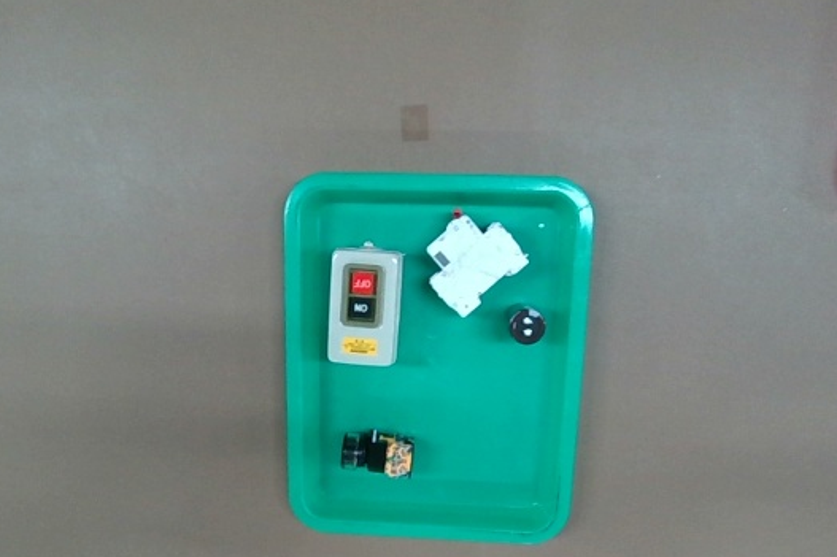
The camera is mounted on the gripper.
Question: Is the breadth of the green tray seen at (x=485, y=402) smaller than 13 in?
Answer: yes

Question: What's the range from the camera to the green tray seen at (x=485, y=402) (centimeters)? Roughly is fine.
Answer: 58 cm

